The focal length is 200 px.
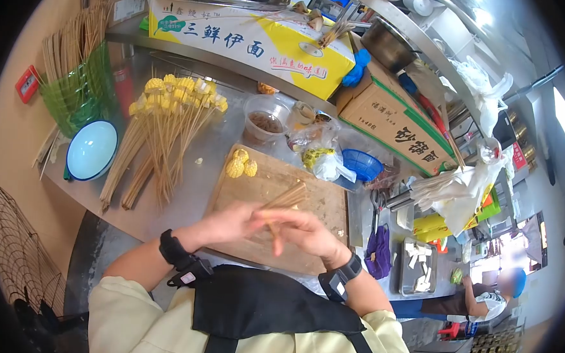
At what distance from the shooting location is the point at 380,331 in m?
0.213

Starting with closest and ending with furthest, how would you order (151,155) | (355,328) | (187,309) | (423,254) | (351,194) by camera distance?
1. (187,309)
2. (355,328)
3. (151,155)
4. (351,194)
5. (423,254)

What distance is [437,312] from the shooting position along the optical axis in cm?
105.7

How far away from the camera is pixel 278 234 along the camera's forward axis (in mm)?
305

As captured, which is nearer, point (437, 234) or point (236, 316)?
point (236, 316)

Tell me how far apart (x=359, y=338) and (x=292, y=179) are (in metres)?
0.509

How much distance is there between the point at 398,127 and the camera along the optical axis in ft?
1.361

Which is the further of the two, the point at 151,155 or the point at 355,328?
the point at 151,155

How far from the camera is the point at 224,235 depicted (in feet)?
0.932

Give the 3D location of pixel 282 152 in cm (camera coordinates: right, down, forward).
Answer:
(0.2, -8.7, 71.6)

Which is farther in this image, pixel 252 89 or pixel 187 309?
pixel 252 89

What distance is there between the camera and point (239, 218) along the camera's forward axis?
298 mm

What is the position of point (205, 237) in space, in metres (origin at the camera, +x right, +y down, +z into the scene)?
(-0.115, 0.091, 0.271)

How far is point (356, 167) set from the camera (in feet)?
2.335

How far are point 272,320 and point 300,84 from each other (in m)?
0.456

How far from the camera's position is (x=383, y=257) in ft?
2.215

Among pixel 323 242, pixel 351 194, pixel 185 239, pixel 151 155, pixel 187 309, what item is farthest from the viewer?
pixel 351 194

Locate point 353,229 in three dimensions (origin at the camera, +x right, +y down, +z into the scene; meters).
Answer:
(0.254, 0.189, 0.657)

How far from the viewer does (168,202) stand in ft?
1.499

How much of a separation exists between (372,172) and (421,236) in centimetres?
55.7

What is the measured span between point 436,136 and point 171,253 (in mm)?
626

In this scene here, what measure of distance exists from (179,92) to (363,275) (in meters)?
0.664

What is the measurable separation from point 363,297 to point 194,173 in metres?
0.539
